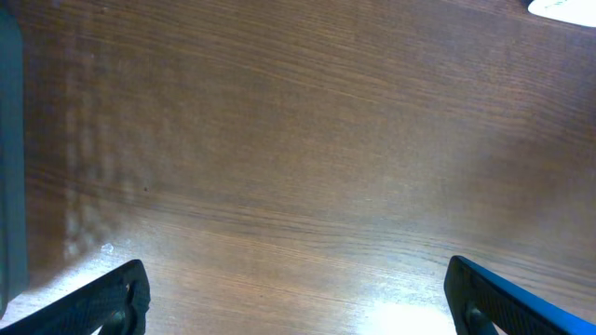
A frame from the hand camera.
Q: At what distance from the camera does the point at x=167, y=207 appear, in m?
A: 0.332 m
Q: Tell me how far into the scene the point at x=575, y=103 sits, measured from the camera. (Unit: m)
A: 0.311 m
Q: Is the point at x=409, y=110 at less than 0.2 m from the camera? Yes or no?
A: no
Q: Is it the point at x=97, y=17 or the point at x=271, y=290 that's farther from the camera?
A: the point at x=271, y=290
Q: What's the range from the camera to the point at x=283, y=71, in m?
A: 0.303 m
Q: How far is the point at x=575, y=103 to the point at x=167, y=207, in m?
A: 0.448 m
